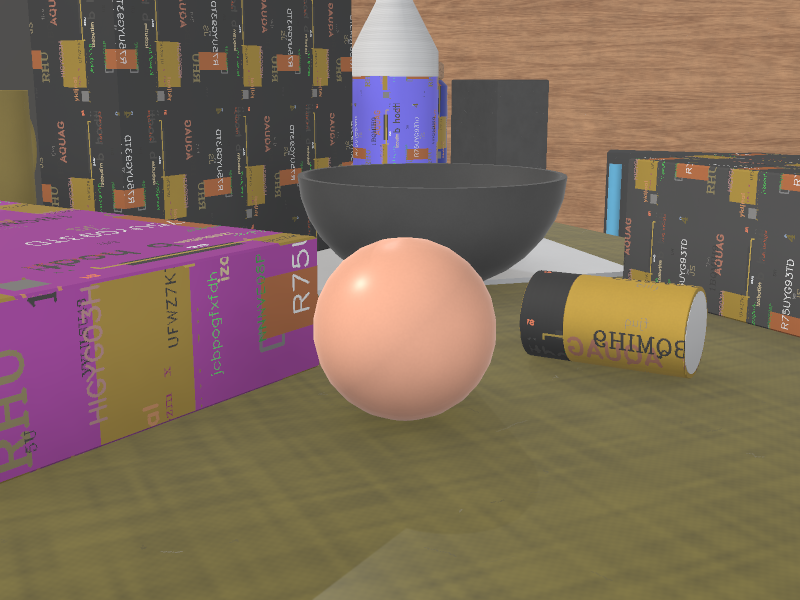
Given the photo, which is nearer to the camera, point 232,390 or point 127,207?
point 232,390

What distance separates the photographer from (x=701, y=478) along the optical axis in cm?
26.6

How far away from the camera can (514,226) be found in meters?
0.466

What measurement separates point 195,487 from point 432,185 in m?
0.347

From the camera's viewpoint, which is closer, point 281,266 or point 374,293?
point 374,293

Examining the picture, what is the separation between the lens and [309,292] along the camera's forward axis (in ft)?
1.173

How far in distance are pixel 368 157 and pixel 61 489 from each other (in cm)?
47.0

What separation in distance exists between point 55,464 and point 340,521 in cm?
8.9

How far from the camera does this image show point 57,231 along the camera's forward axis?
0.367 meters

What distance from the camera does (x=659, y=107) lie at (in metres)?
3.854

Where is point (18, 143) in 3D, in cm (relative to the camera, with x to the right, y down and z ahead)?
(-27.2, -11.2, 70.9)

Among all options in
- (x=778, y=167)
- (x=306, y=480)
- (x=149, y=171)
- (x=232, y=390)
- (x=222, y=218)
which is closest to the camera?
(x=306, y=480)

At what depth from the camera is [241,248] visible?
33.1 centimetres

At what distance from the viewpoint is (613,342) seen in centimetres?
35.1

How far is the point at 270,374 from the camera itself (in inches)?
13.60

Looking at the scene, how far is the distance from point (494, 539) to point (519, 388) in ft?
0.383

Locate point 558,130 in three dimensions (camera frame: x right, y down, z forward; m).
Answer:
(0.645, -0.689, 4.036)
